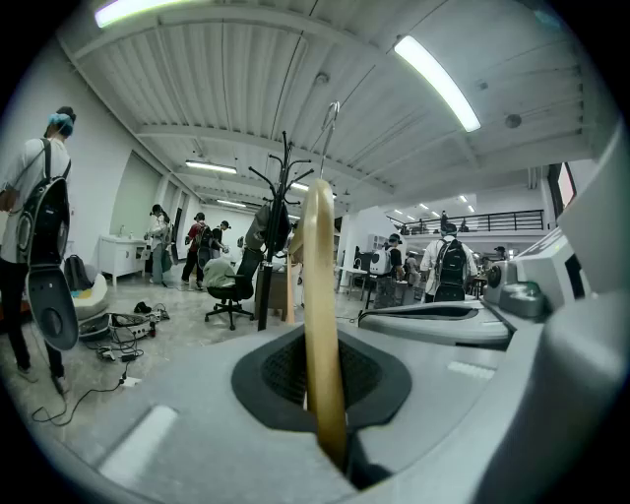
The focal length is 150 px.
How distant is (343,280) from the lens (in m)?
4.557

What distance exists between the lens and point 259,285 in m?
2.004

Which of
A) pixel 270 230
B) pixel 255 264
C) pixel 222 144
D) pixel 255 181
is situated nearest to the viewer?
pixel 270 230

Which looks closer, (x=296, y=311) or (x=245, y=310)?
(x=245, y=310)

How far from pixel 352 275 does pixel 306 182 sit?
9.370 ft

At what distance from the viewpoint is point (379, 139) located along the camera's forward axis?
1.906 meters

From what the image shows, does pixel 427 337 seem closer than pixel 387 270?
Yes

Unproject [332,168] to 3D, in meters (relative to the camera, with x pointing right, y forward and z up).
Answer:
(0.338, 2.688, 1.616)

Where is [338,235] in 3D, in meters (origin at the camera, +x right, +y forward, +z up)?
(0.795, 5.045, 0.530)

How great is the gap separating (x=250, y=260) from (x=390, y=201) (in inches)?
155.27

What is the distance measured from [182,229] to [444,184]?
7834 millimetres

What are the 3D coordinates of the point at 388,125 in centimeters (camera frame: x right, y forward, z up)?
(102.6, 158.9, 176.2)

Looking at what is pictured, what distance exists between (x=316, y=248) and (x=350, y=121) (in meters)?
2.473

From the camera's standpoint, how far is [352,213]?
4.686 meters

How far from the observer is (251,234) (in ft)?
2.802

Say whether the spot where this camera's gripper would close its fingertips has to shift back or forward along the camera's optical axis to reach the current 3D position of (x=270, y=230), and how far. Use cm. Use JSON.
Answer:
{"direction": "forward", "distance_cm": 71.4}

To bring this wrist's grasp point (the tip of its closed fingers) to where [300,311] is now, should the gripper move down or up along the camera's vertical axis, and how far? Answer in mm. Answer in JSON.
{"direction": "down", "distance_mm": 1050}

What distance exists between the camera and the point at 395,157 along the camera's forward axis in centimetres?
223.9

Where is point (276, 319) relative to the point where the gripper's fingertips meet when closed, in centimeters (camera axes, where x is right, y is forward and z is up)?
(-61.4, 205.9, -101.7)

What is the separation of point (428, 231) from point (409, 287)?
2737mm

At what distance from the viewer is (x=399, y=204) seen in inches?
156.18

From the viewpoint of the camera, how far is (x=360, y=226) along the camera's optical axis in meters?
4.744

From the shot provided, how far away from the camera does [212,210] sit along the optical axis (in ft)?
15.635

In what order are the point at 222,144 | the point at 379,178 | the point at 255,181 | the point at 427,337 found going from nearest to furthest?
the point at 427,337 < the point at 222,144 < the point at 379,178 < the point at 255,181

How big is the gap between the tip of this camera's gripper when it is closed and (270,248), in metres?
0.759

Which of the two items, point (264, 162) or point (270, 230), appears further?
point (264, 162)

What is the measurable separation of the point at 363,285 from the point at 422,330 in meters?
4.202
